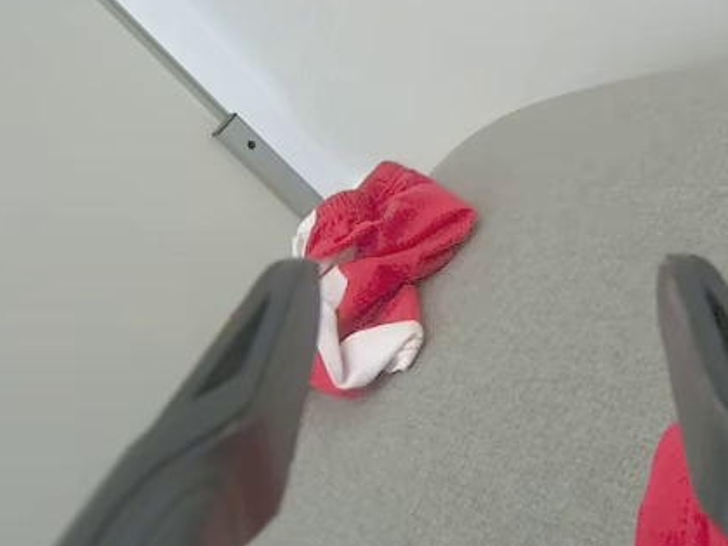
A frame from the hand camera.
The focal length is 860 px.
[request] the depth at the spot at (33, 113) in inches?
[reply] 39.8
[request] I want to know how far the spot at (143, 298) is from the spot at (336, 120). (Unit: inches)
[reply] 12.2
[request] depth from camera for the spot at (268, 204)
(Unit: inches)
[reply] 45.5
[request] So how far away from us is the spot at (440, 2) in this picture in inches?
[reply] 30.1
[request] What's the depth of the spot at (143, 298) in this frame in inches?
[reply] 42.3
